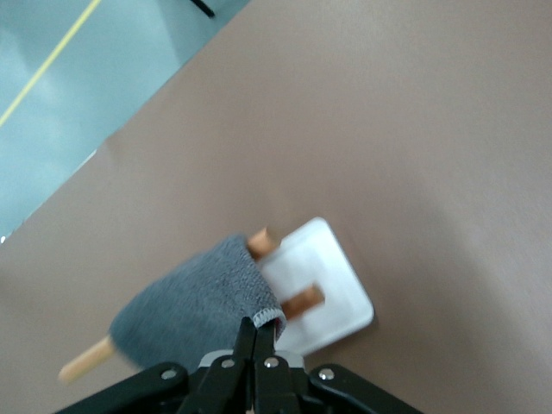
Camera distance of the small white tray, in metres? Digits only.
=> 0.306
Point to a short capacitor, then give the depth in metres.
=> Not in view.
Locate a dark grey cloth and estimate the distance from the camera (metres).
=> x=186, y=307, 0.201 m
